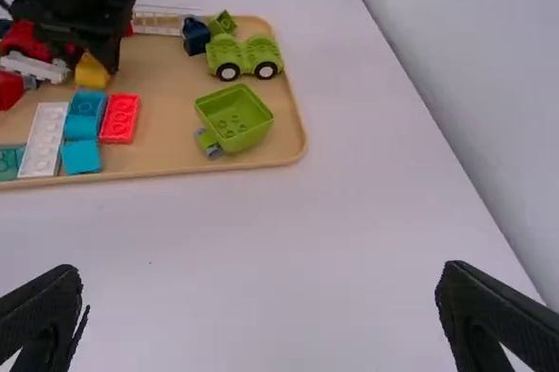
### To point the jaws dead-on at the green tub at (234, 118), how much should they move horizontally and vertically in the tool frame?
left: 3 centimetres, down: 8 centimetres

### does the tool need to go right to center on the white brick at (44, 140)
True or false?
false

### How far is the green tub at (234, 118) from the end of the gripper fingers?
around 32 centimetres

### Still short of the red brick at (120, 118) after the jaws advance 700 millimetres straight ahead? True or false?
false

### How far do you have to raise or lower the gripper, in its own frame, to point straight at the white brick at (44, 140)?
down: 9 centimetres

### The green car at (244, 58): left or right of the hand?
left

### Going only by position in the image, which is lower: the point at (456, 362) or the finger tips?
the point at (456, 362)

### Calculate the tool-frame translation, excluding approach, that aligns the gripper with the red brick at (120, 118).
left: 15 centimetres, down: 8 centimetres

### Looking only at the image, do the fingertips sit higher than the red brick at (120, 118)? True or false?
false

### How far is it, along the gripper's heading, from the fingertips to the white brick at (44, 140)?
around 27 centimetres

